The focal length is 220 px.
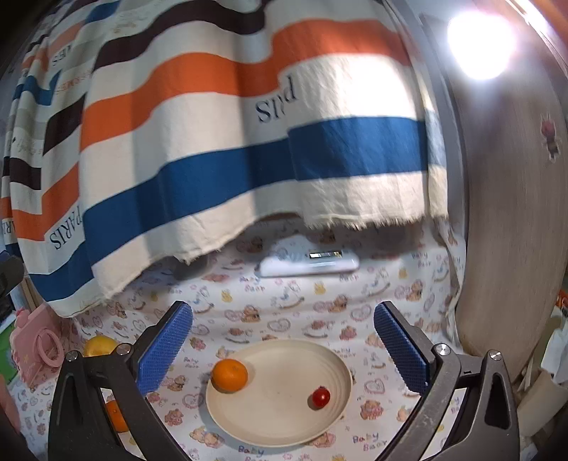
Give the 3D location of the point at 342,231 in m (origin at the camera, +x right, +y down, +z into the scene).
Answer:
(0.109, -0.015, 0.399)

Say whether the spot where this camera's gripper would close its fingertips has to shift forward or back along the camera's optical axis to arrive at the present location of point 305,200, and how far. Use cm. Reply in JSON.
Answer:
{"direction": "forward", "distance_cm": 12.0}

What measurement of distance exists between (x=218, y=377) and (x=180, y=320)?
8.39 inches

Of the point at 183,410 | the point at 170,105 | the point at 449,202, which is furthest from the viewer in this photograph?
the point at 449,202

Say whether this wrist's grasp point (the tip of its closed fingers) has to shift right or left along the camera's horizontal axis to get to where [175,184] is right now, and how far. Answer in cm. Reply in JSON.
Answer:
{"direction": "left", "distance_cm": 11.8}

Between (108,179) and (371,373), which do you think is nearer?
(108,179)

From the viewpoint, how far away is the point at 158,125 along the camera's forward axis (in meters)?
0.196

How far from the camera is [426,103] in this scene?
17.2cm

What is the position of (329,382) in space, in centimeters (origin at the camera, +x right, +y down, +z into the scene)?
(6.3, 19.8, 24.9)

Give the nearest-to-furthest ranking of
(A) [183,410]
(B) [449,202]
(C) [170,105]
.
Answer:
(C) [170,105]
(A) [183,410]
(B) [449,202]

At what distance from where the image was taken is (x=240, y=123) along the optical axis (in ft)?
0.884

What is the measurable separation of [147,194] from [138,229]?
4.9 cm

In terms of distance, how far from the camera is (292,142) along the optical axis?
0.777 ft

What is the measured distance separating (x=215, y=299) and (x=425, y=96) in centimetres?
38.6

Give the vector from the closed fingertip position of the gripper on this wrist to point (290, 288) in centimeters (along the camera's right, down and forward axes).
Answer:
(0.8, 3.2, 16.5)

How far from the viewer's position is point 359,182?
8.21 inches

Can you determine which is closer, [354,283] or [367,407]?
[367,407]

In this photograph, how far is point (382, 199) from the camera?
0.696 ft

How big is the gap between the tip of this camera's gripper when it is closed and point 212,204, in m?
0.152

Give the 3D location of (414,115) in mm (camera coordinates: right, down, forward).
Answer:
(149, -141, 187)

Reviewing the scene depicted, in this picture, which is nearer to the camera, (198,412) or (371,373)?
(198,412)

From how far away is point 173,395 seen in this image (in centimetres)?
24.0

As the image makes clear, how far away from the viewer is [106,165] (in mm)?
194

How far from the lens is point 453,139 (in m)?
0.249

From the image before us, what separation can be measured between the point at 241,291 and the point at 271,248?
115 mm

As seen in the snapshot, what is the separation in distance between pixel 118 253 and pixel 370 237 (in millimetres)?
402

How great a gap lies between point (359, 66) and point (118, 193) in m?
0.320
